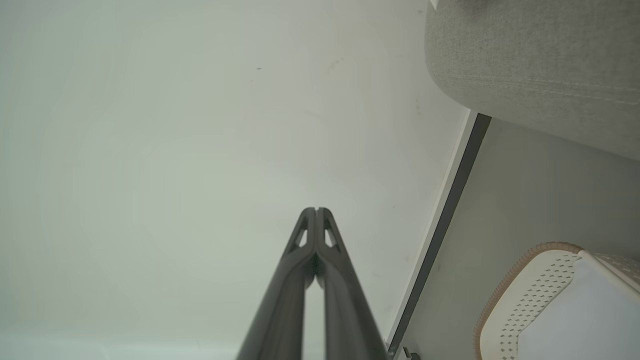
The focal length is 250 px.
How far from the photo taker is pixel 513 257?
21.25 inches

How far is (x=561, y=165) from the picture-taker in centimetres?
44.7

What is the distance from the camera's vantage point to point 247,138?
620mm

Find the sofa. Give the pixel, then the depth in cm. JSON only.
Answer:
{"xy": [539, 64], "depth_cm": 17.0}

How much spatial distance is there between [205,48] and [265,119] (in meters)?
0.195

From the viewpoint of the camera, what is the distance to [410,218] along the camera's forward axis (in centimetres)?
75.0

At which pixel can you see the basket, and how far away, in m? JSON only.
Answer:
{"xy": [539, 280], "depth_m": 0.363}

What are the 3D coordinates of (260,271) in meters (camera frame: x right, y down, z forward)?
(-0.193, 0.243, 0.814)

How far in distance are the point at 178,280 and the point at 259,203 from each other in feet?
1.363

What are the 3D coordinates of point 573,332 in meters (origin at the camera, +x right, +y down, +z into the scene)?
(0.413, 0.215, 0.359)

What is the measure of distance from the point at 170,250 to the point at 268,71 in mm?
611

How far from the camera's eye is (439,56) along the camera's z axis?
0.299m

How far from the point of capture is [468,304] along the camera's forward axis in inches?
26.44

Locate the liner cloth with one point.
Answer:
(590,319)

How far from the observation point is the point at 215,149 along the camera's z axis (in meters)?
0.628

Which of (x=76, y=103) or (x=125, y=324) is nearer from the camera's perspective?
(x=76, y=103)

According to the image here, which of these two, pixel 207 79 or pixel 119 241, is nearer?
pixel 207 79

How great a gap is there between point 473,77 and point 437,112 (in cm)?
40.3

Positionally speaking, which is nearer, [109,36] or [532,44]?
[532,44]

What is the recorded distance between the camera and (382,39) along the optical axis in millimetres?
537
